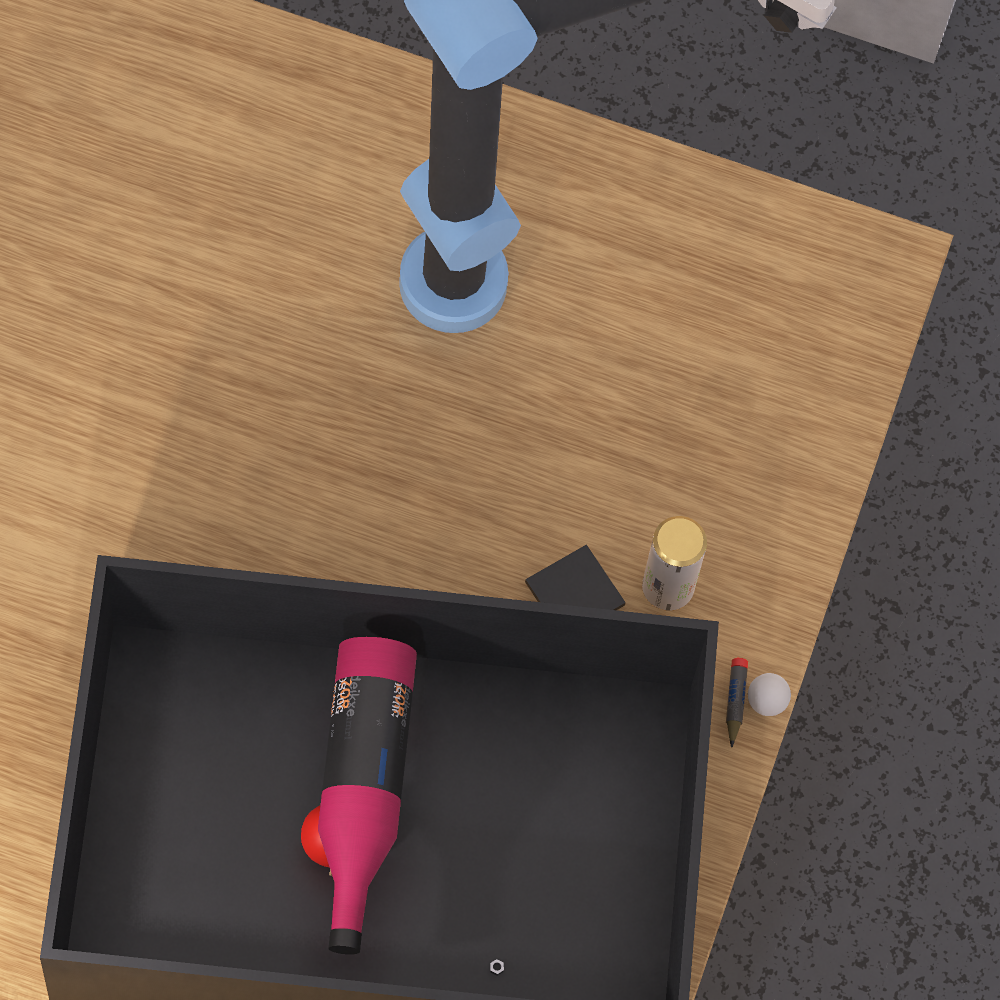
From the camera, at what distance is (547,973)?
3789mm

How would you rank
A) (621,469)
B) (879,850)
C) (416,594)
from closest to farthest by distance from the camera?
(416,594) < (621,469) < (879,850)

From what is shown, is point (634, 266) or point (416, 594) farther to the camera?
point (634, 266)

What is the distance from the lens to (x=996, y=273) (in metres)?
4.83

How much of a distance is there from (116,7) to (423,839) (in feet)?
3.20

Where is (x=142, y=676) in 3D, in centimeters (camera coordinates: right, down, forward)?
(-35.5, 17.5, 388.0)

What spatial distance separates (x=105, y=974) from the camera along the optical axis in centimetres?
363.1

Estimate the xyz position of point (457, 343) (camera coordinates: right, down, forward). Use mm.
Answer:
(-44, -162, 4035)

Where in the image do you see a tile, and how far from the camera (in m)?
[576,583], 3.934 m

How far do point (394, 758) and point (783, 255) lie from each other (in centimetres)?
73.6

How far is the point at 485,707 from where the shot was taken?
3.89m

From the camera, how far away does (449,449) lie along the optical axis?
157.10 inches

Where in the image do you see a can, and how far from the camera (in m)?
[674, 563], 3.815 m

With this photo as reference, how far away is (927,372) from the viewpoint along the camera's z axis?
477.6cm

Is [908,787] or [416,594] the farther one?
[908,787]

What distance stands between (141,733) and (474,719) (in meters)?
0.33

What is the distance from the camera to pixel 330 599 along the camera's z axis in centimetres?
377.2

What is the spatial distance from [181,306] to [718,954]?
1033 mm

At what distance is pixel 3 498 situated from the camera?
3.95 meters
